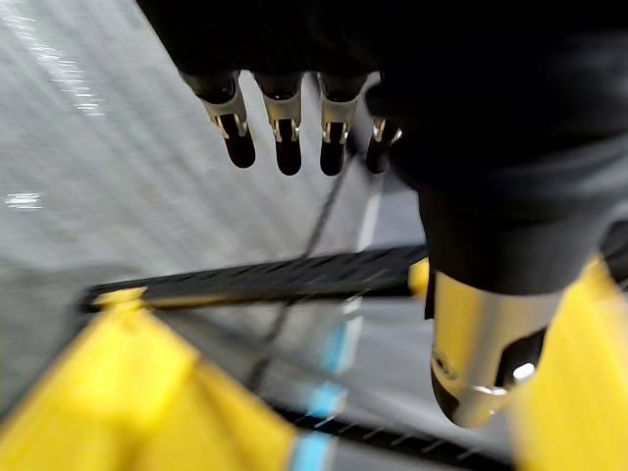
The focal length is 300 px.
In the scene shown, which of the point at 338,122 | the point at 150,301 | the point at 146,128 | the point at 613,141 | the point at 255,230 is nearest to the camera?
the point at 613,141

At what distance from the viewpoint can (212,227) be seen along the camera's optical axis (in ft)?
2.70

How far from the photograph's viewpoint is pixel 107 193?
605mm

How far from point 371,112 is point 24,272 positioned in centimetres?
62.9

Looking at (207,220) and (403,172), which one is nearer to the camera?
(403,172)

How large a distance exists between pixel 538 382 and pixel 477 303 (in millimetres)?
105

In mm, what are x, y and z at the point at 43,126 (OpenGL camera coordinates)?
(-499, 212, -523)

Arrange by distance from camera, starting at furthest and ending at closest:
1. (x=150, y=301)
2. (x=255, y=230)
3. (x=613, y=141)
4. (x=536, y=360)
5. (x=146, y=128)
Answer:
(x=255, y=230) > (x=146, y=128) > (x=150, y=301) > (x=536, y=360) > (x=613, y=141)

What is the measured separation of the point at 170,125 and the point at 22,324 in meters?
0.53

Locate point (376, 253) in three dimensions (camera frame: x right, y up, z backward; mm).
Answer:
(49, -8, -275)

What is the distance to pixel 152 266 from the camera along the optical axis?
66.1 cm

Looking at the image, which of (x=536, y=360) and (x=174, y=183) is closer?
(x=536, y=360)

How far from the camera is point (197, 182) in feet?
2.64

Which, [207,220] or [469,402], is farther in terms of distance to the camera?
[207,220]

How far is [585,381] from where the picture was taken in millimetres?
144

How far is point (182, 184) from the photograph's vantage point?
761 mm

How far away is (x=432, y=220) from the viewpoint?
0.09 m

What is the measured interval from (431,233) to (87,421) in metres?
0.48

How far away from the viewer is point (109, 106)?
63.5 cm

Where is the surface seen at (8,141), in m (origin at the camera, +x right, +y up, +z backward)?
(-0.514, 0.168, -0.474)

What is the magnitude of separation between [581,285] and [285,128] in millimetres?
193

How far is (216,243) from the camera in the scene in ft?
2.70

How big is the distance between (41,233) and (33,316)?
0.451 ft
